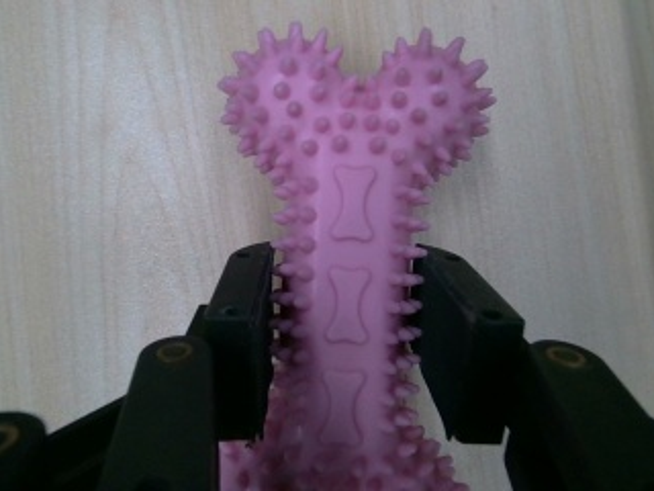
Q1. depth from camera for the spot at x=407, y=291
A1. ~83 millimeters

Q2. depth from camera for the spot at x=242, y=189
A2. ~119 millimeters

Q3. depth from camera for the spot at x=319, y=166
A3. ~79 millimeters

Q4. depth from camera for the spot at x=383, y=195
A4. ~79 millimeters

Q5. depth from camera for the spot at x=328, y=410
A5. ~76 millimeters

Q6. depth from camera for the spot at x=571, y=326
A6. ~122 millimeters

